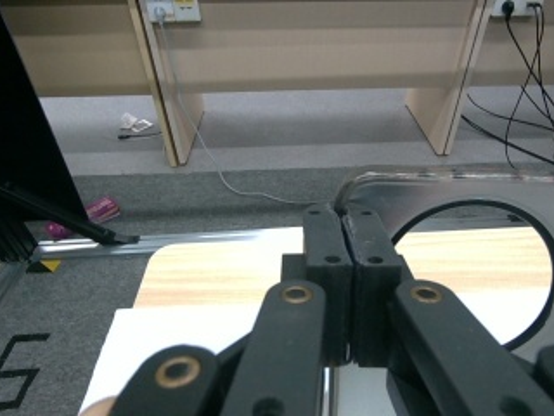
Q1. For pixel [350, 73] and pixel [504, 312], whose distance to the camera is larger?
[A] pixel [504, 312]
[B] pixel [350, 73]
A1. B

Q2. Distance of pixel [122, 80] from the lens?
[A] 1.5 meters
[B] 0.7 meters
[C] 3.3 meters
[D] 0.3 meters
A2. A

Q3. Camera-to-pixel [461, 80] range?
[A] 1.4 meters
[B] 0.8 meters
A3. A

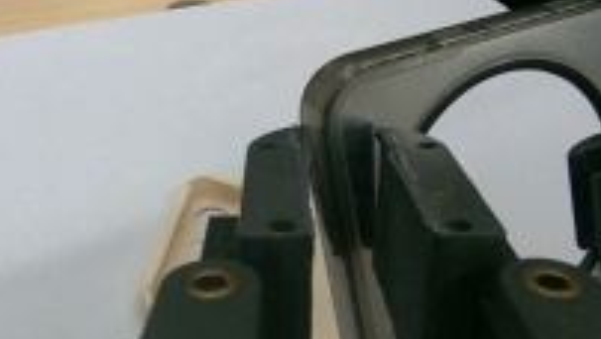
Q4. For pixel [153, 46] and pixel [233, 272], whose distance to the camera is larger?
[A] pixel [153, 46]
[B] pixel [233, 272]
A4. A

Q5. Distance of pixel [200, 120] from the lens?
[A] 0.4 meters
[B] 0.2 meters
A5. A

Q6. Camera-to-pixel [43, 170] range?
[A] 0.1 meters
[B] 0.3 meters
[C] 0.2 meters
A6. B

